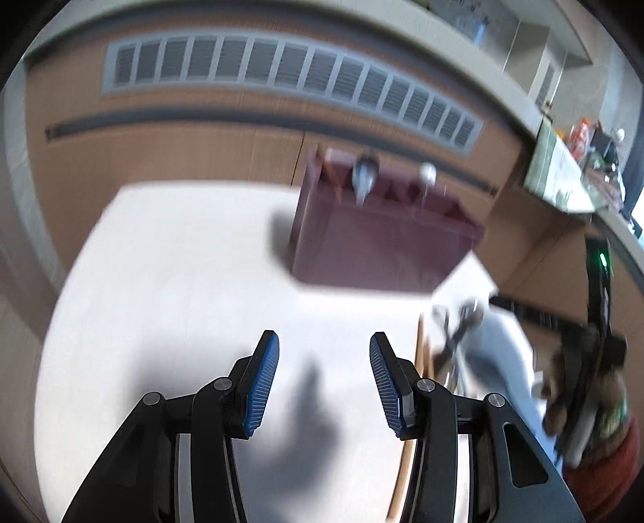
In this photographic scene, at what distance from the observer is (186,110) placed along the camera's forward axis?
0.235 m

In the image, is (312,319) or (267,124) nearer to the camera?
(312,319)

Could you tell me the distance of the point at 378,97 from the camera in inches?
10.74

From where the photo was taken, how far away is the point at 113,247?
0.196 m

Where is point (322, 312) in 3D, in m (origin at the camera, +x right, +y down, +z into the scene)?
(-0.001, 0.037, 0.225)

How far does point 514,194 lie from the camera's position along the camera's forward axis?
1.493 feet

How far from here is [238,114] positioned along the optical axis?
0.858 feet

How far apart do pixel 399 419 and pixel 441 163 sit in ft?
1.422

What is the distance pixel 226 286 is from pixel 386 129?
0.303 metres

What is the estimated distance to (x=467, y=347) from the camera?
0.794 ft

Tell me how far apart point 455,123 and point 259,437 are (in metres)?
0.477

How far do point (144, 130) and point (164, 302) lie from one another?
0.247 metres

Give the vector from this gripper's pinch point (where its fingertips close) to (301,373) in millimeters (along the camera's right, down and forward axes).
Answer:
(-16, 43, 48)

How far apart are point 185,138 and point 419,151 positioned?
14.00 inches

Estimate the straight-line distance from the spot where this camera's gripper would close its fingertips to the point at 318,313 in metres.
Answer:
0.092

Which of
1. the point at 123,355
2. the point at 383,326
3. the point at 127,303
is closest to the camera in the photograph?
the point at 123,355

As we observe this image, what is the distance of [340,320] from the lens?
22.4 centimetres

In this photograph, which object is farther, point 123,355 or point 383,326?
point 383,326

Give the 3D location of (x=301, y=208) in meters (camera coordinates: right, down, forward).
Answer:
(-0.019, -0.057, 0.220)

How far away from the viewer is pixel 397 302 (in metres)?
0.260

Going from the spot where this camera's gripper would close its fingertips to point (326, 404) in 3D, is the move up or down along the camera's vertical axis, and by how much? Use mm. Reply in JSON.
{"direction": "down", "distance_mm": 63}

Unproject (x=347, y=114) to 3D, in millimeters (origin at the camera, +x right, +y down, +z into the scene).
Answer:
(34, -215, 288)

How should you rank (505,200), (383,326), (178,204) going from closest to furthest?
(383,326)
(178,204)
(505,200)

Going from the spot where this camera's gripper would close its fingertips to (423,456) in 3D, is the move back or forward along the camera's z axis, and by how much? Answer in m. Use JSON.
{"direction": "back", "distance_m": 0.083}

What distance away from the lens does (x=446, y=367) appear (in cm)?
21.3

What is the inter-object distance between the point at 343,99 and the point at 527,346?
17.87 inches
